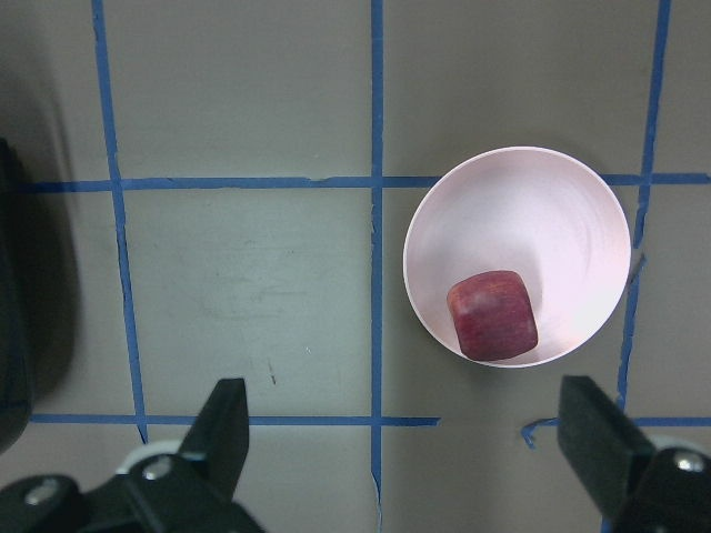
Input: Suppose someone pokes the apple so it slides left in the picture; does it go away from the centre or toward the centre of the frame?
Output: toward the centre
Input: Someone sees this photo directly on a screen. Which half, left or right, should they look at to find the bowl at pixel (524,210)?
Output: right
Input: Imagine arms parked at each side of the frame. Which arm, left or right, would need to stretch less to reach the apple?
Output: right
